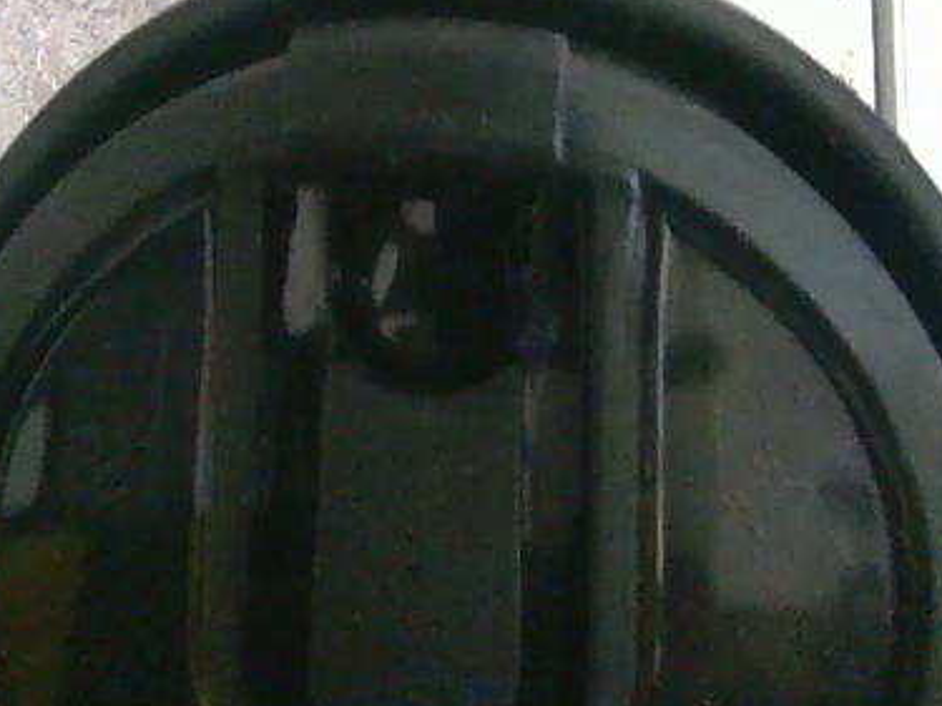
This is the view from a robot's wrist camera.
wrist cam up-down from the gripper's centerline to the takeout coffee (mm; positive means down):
-30
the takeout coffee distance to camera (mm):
67
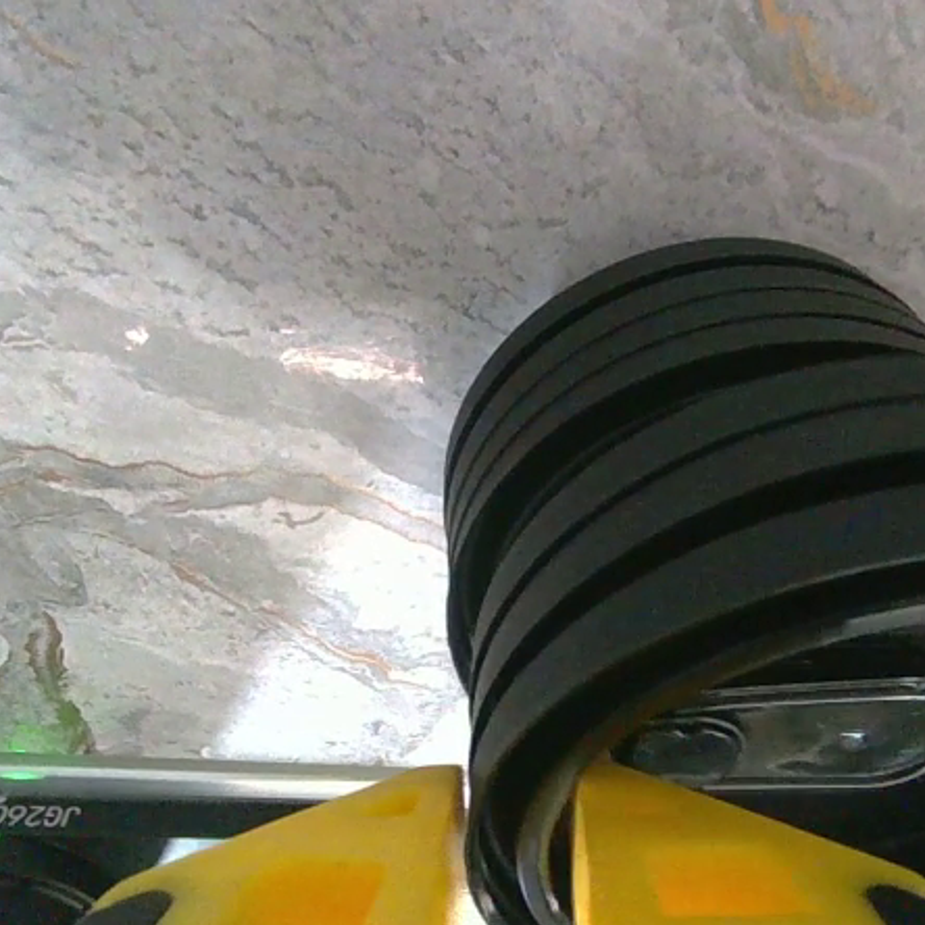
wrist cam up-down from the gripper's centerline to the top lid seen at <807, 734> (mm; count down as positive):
-1
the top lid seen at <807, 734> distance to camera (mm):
103
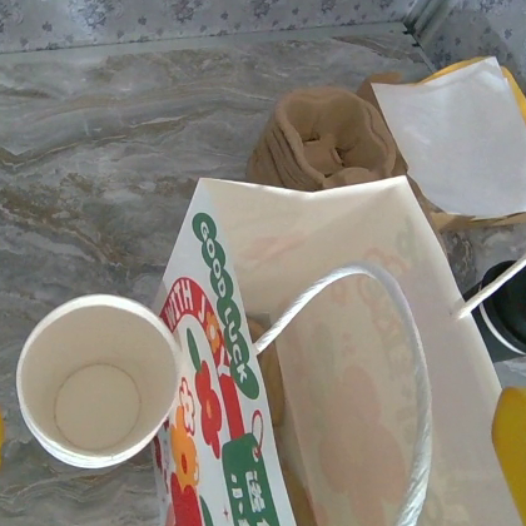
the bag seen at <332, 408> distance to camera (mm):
337
